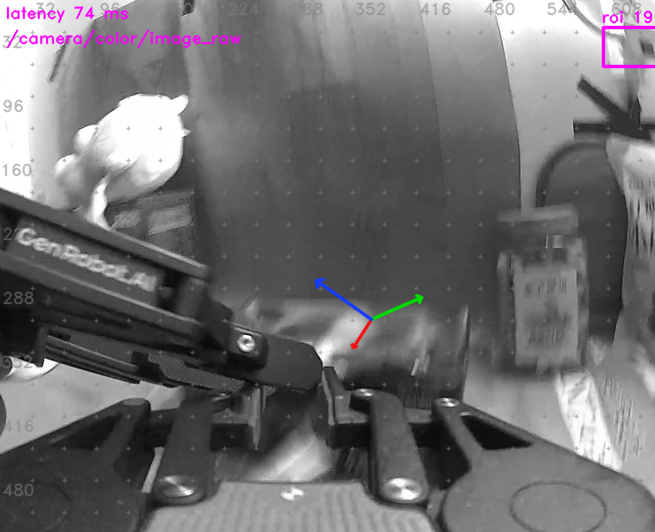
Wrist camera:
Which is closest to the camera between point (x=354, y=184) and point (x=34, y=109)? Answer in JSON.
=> {"estimate": "point (x=354, y=184)"}
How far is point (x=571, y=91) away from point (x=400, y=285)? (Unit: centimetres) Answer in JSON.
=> {"estimate_cm": 31.2}
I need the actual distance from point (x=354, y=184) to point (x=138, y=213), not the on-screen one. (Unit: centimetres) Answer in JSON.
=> {"estimate_cm": 25.0}
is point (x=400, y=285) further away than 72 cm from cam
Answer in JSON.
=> {"estimate": false}
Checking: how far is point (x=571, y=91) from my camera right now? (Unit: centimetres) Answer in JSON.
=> {"estimate_cm": 32.8}
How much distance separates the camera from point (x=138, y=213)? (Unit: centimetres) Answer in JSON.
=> {"estimate_cm": 39.5}
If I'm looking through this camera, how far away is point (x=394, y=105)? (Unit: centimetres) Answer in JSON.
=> {"estimate_cm": 38.5}
